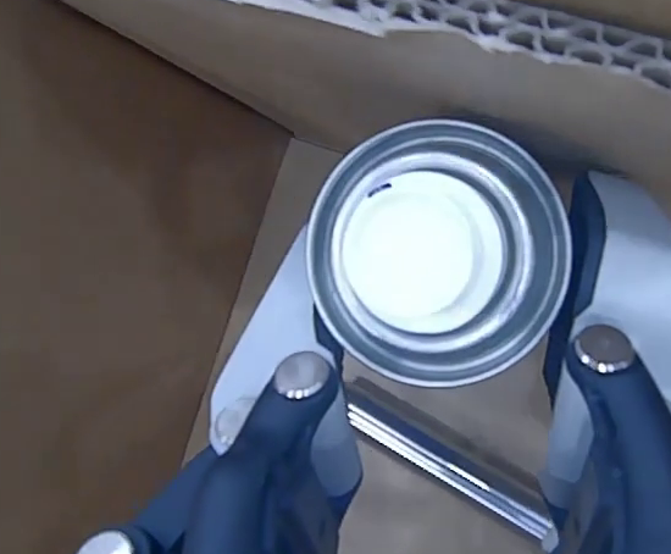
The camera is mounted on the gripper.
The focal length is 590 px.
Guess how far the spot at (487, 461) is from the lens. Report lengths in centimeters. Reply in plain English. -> That's 21.3 centimeters.
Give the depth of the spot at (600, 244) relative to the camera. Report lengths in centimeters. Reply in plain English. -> It's about 9.3 centimeters away.
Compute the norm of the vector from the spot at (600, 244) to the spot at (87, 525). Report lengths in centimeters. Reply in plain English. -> Straight line: 19.2 centimeters.
